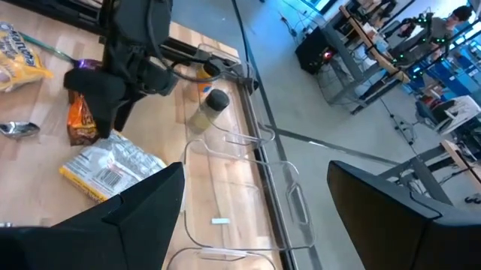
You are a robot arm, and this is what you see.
Taking the black lid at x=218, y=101 as zero, is the gripper's sideways error toward the camera's left or right?
right

To stack the black lid on top of the packet at x=22, y=70, which way across the picture must the black lid be moved, left or right?
left

From which side should air be blown at the packet at x=22, y=70 to move it away from the photo's middle, right or left?
right

